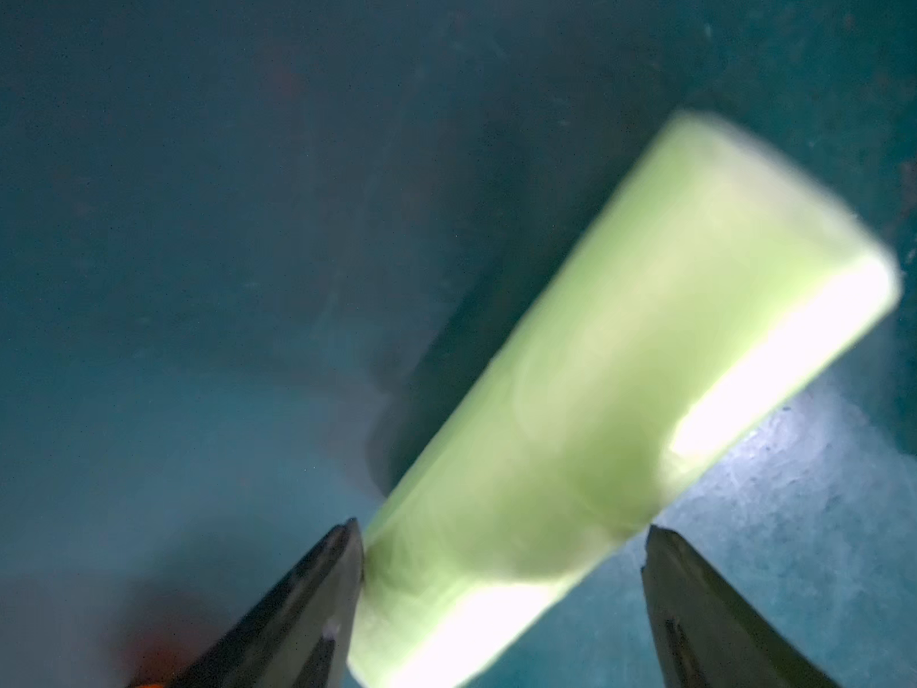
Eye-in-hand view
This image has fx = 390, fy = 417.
how do i move the hand so it points straight at the light green roll, left/right and up/down
a) right by 0.001 m / down by 0.026 m
b) right by 0.001 m / up by 0.026 m
b)

Let me know the depth of the light green roll.
a) 0.038 m
b) 0.082 m
c) 0.388 m
d) 0.178 m
b)

